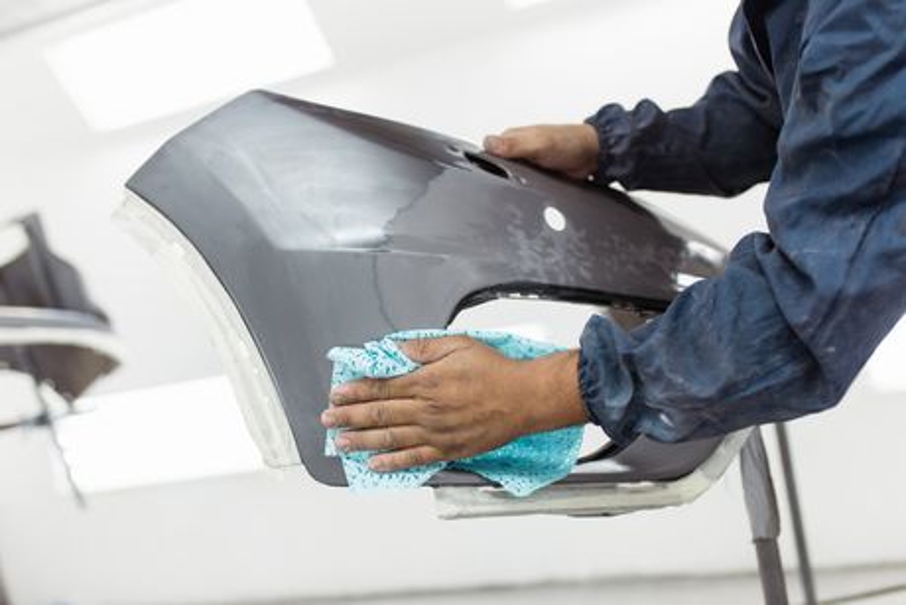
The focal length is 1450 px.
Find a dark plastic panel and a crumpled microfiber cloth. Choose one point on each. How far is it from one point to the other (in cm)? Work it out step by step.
Dark plastic panel: pixel (394, 241), depth ≈ 117.8 cm
Crumpled microfiber cloth: pixel (495, 464), depth ≈ 116.0 cm
Difference across the image ≈ 19.7 cm
Depth difference = 117.8 − 116.0 = 1.8 cm
Distance = √(difference across the image² + depth difference²) = √(19.7² + 1.8²) = 19.8 cm
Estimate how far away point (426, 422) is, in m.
1.100
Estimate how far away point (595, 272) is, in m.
1.272
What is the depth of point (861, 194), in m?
1.002
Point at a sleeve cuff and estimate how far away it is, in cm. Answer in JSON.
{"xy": [607, 381], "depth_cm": 109.3}
